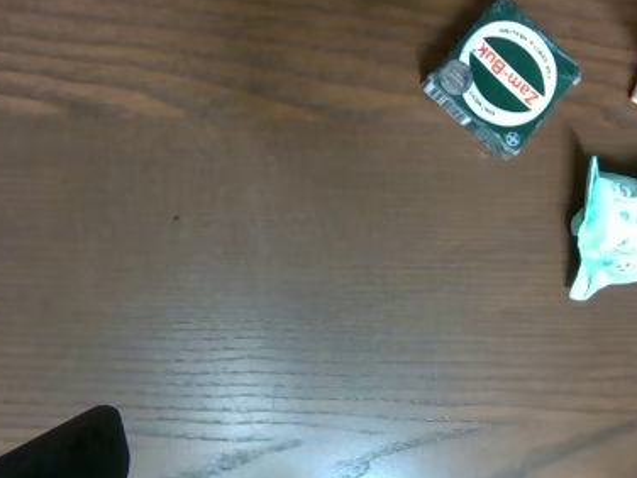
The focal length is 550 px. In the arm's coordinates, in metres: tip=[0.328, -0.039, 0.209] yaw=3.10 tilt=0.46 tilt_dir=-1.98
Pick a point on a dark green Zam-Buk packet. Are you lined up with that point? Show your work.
Dark green Zam-Buk packet: pixel (505, 75)
Where the gripper would land: (316, 294)
Error right in the picture ~ 0.099 m
Error up in the picture ~ 0.121 m
Picture right, in the arm's axes = (cos(yaw), sin(yaw)) = (cos(3.10), sin(3.10)) = (-0.999, 0.042)
Picture up, in the arm's axes = (-sin(yaw), cos(yaw)) = (-0.042, -0.999)
Move = error right * picture right + error up * picture up = 0.099 * (-0.999, 0.042) + 0.121 * (-0.042, -0.999) = (-0.104, -0.117) m
Target = tip + move = (0.328, -0.039) + (-0.104, -0.117) = (0.224, -0.156) m
Distance to move = sqrt((-0.104)**2 + (-0.117)**2) = 0.157 m
Lined up (within 0.02 m)? 0.157 >= 0.02, so no
